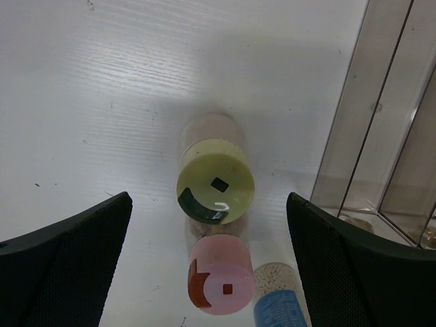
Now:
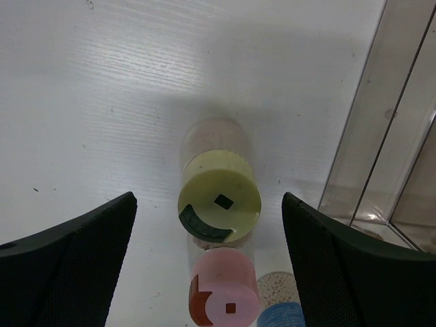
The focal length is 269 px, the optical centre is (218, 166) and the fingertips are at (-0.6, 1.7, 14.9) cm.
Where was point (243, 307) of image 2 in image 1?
[239, 288]
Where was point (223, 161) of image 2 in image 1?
[219, 147]
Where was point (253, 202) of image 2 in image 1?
[246, 185]
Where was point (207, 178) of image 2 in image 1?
[203, 162]
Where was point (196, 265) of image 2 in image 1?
[194, 250]
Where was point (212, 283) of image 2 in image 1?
[210, 264]
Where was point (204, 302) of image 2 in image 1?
[202, 283]
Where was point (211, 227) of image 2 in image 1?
[208, 210]
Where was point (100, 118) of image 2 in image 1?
[100, 113]
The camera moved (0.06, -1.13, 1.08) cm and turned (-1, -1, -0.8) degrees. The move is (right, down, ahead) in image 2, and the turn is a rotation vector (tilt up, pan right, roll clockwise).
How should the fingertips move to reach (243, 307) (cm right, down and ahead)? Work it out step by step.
In image 1: (239, 288)
Lens distortion: small
Corrected for the turn = (239, 288) rotated by (1, 1, 0.8) degrees = (242, 283)
Shift in y = 283 − 307 = -24 px
Pixels from centre = 283 − 166 = 117 px
Depth = (focal length × move down − pixels from centre × move ahead) ÷ shift = (269 × (-1.13) − 117 × 1.08) ÷ (-24) = (-303.97 − 126.36) ÷ (-24) = -430.33 ÷ (-24) = 17.9 cm
Right of the camera = (x − centre x) × depth ÷ focal length = (243 − 218) × 17.9 ÷ 269 = 1.7 cm
Down from the camera = (y − centre y) × depth ÷ focal length = (307 − 166) × 17.9 ÷ 269 = 9.4 cm
From the fingertips = (right, down, depth) − fingertips = (1.7, 9.4, 17.9) − (-0.6, 1.7, 14.9) = (2.3, 7.7, 3.0) cm
Would closing now pinch that exact spot? no
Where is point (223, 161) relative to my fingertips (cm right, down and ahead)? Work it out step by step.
In image 1: (219, 147)
Lens distortion: small
Corrected for the turn = (219, 147) rotated by (1, 1, 0.8) degrees = (224, 142)
Shift in y = 142 − 161 = -19 px
Pixels from centre = 142 − 166 = -24 px
Depth = (focal length × move down − pixels from centre × move ahead) ÷ shift = (269 × (-1.13) − (-24) × 1.08) ÷ (-19) = (-303.97 − (-25.92)) ÷ (-19) = -278.05 ÷ (-19) = 14.6 cm
Right of the camera = (x − centre x) × depth ÷ focal length = (223 − 218) × 14.6 ÷ 269 = 0.3 cm
Down from the camera = (y − centre y) × depth ÷ focal length = (161 − 166) × 14.6 ÷ 269 = -0.3 cm
From the fingertips = (right, down, depth) − fingertips = (0.3, -0.3, 14.6) − (-0.6, 1.7, 14.9) = (0.9, -2.0, -0.3) cm
Would closing now pinch that exact spot? maybe
